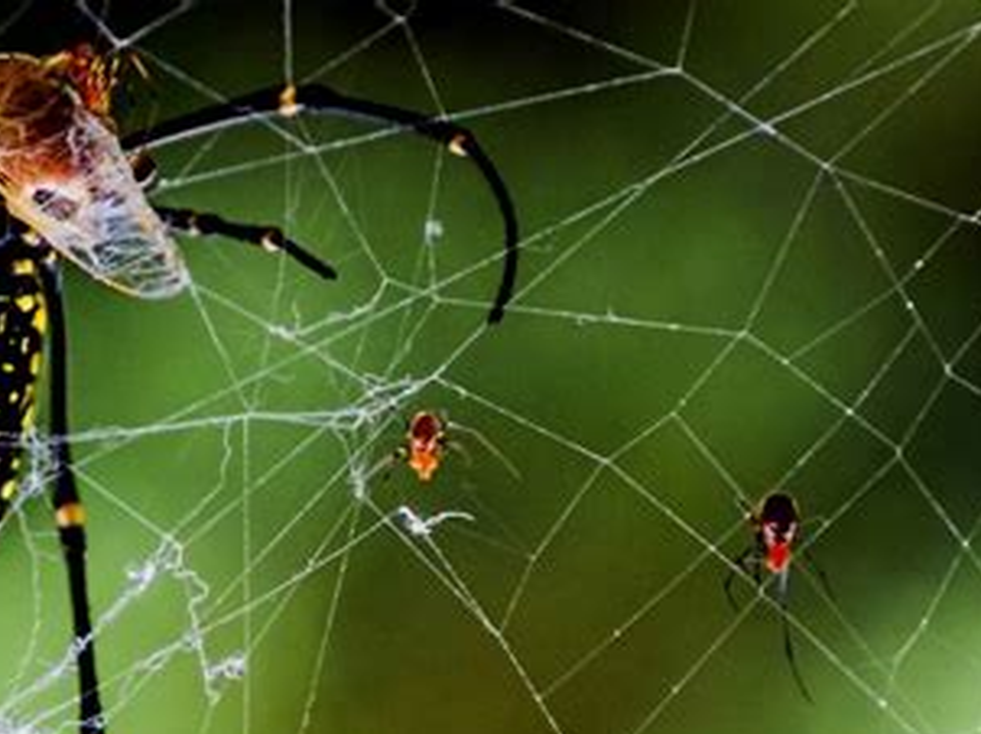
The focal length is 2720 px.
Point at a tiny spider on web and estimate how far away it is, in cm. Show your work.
Location: (774, 563)
Edge pixels: (768, 495), (807, 699)
Span in the image = sqrt((807 - 768)**2 + (699 - 495)**2) = 208 px
True span ~ 1.2 cm
Distance from the camera = focal length * true span / span in the image = 2720 * 1.2 / 208 = 15.7 cm
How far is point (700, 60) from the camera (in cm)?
18.2
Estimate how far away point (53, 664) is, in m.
0.171
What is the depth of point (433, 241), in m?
0.171
